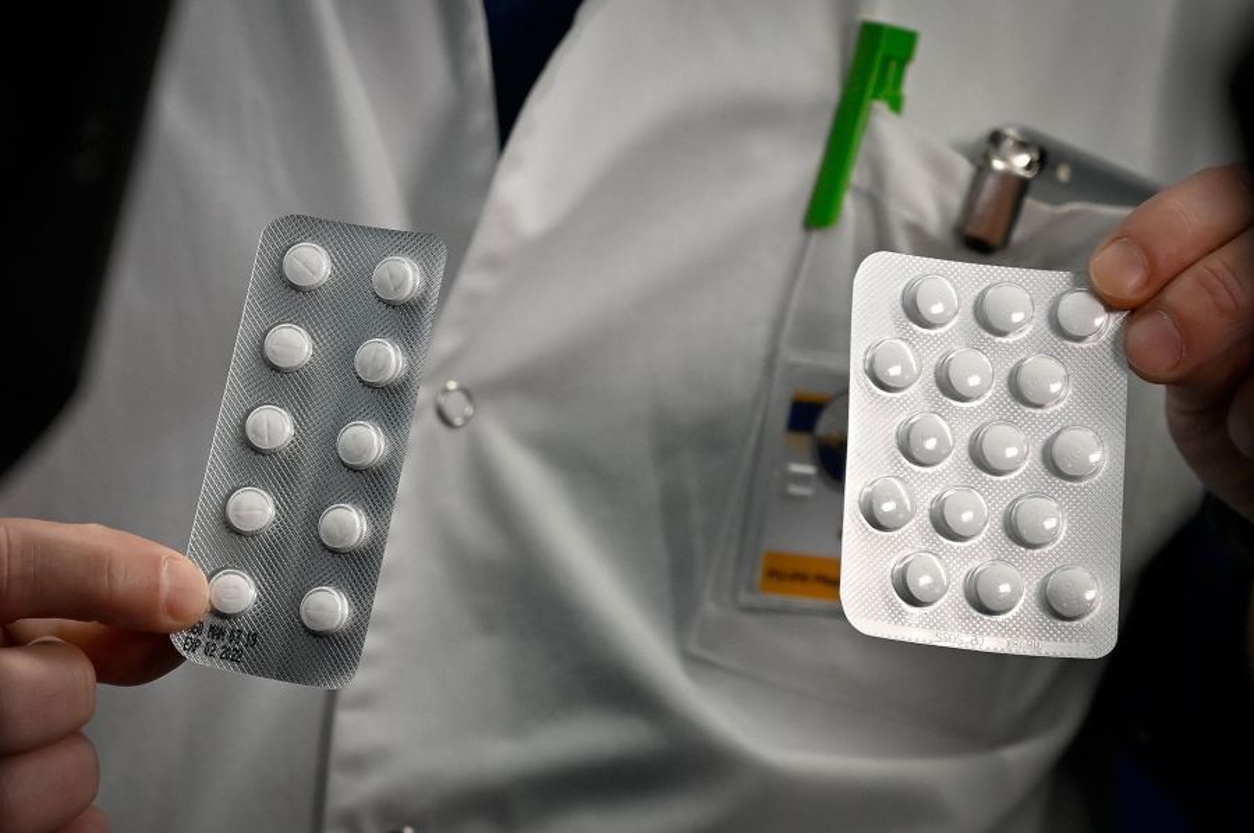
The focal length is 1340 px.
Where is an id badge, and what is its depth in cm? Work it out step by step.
Position in the image: (799, 488)
Opposite edges: (785, 608), (815, 354)
Span in pixels = sqrt((815 - 785)**2 + (608 - 354)**2) = 256 px
Real span ~ 6.9 cm
Depth = focal length * real span / span in pixels = 1340 * 6.9 / 256 = 36.1 cm
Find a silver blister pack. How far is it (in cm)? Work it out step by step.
Position in the image: (311, 446)
Opposite edges: (261, 676), (357, 229)
Span in pixels = sqrt((357 - 261)**2 + (676 - 229)**2) = 457 px
Real span ~ 10.0 cm
Depth = focal length * real span / span in pixels = 1340 * 10.0 / 457 = 29.3 cm
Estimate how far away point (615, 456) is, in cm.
37.3
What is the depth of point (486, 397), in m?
0.364
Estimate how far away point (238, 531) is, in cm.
29.1
